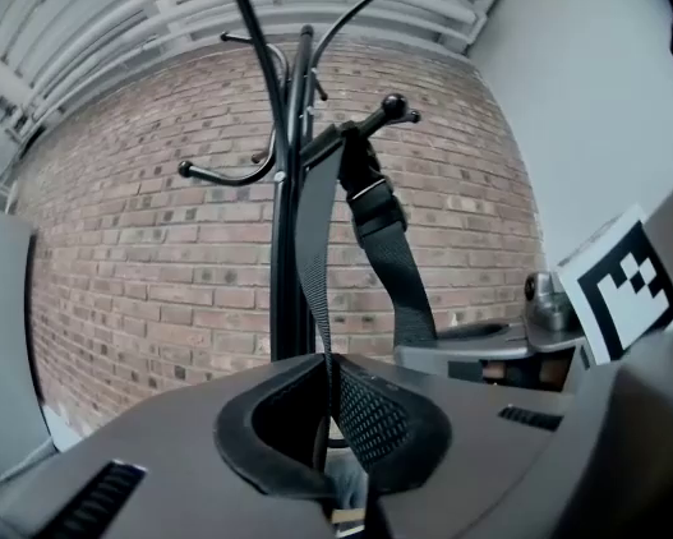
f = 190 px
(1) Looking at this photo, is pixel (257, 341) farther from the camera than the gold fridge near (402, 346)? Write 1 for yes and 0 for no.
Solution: gold fridge not found
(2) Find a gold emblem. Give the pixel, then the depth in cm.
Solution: not found
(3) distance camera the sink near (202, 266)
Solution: not visible
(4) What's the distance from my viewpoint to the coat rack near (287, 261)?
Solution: 16.9 centimeters
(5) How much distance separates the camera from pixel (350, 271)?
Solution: 49.6 centimeters
